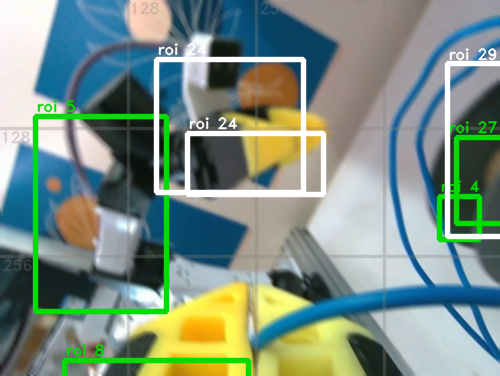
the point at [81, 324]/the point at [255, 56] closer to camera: The point at [255, 56].
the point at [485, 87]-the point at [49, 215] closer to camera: The point at [485, 87].
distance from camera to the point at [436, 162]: 0.28 m.
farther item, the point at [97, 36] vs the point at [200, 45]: The point at [97, 36].
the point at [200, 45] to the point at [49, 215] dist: 0.75 m.
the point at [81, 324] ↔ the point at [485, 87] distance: 1.19 m.
